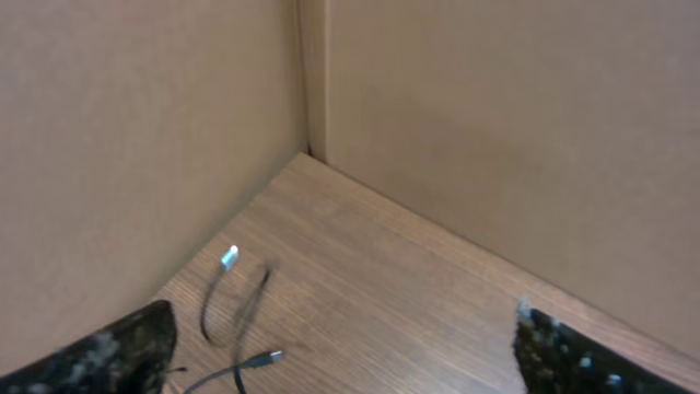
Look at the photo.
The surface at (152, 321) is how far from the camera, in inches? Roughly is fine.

Approx. 3 inches.

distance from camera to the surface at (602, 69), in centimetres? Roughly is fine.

Approx. 29 centimetres.

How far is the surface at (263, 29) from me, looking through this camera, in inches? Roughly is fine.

Approx. 17 inches.

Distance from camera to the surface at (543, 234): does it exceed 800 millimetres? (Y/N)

N.

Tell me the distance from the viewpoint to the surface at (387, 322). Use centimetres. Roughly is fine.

Approx. 47 centimetres.

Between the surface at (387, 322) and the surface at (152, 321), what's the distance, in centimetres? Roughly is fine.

Approx. 42 centimetres.

